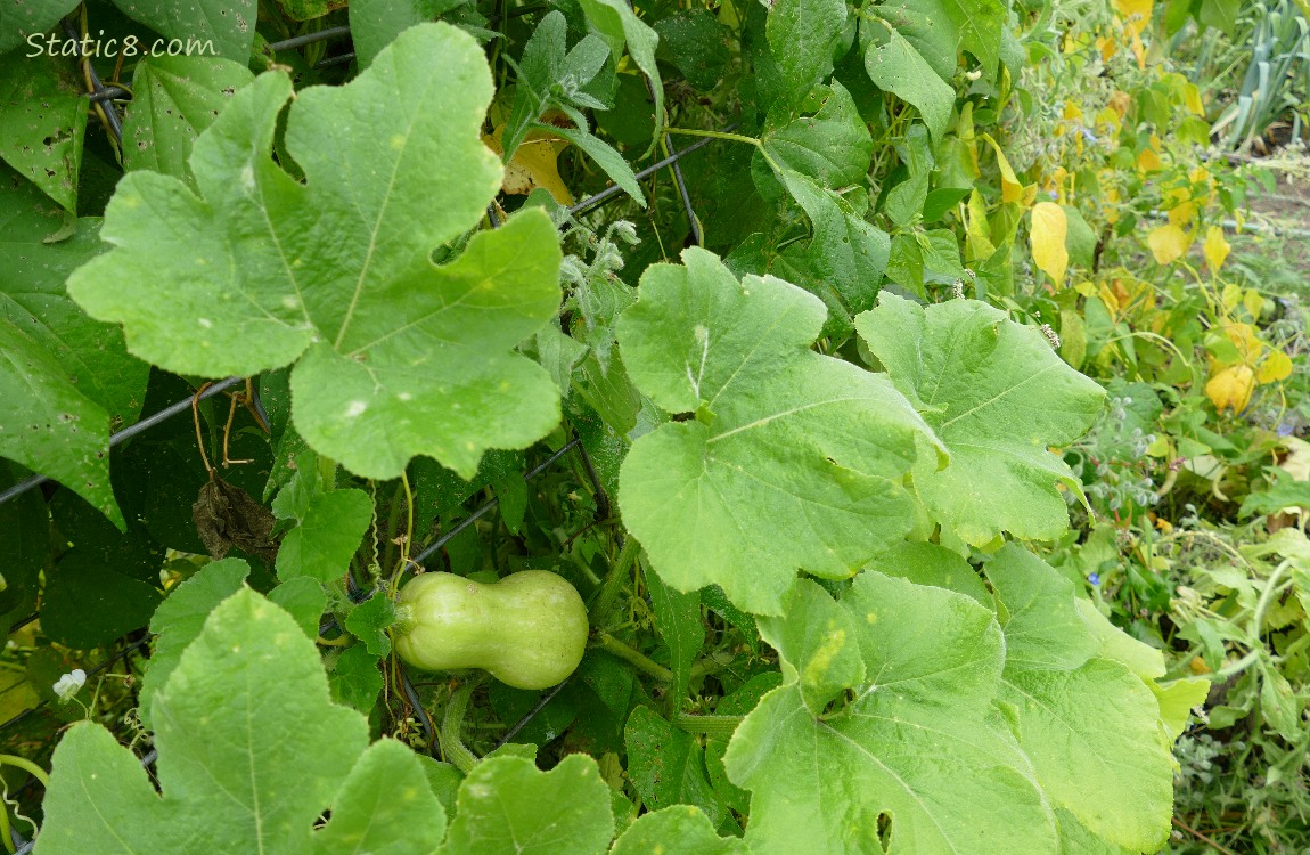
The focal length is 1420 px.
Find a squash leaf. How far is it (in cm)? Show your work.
Pixel: (349, 263)
Edge pixels: (121, 181), (533, 331)
Span in pixels = sqrt((533 - 121)**2 + (331 - 181)**2) = 438 px
Real span ~ 19.1 cm
Distance from the camera = focal length * real span / span in pixels = 1420 * 19.1 / 438 = 61.9 cm
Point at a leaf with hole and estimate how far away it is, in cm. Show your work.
Pixel: (984, 413)
Edge pixels: (884, 293), (1055, 537)
Span in pixels = sqrt((1055 - 884)**2 + (537 - 293)**2) = 298 px
Real span ~ 19.1 cm
Distance from the camera = focal length * real span / span in pixels = 1420 * 19.1 / 298 = 91.0 cm
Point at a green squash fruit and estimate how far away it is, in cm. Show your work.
Pixel: (494, 626)
Edge pixels: (400, 619), (586, 634)
Span in pixels = sqrt((586 - 400)**2 + (634 - 619)**2) = 187 px
Real span ~ 10.8 cm
Distance from the camera = focal length * real span / span in pixels = 1420 * 10.8 / 187 = 82.0 cm
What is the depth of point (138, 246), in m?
0.595
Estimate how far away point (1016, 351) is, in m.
0.923
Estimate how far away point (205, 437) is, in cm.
84.5
